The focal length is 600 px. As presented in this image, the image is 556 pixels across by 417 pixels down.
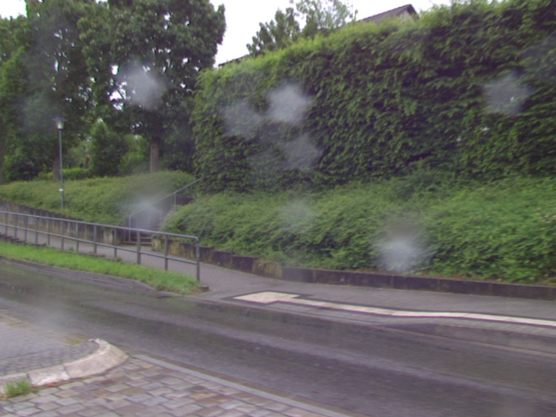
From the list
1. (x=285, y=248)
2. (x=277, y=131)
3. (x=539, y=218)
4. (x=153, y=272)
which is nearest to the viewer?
(x=539, y=218)

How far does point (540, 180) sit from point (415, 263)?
3034 millimetres

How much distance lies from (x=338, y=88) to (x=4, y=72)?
2248cm

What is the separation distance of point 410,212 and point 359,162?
2.83m

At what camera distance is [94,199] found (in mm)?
23765

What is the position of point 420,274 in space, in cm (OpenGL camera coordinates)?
(265, -118, -1102)

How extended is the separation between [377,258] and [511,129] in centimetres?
381

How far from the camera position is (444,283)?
34.8 feet

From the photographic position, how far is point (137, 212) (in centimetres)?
2227

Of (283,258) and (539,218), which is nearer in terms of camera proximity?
(539,218)

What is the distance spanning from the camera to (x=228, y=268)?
14.8m

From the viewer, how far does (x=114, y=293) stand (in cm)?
1398

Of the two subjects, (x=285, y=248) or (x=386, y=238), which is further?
(x=285, y=248)

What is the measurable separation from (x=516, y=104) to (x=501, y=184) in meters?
1.64

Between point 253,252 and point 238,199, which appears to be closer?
point 253,252

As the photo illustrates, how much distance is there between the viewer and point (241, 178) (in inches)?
733

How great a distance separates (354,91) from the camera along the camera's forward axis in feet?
49.4

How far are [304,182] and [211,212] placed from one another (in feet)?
8.97

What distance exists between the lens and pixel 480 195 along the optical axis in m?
12.0

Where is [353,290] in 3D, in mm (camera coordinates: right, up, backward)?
(1433, -1521, -11338)

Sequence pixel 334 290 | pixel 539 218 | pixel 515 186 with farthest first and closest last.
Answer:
pixel 515 186
pixel 334 290
pixel 539 218

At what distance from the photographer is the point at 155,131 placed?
25.0 metres

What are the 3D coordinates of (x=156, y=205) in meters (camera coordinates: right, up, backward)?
(-4.58, 0.11, -22.83)
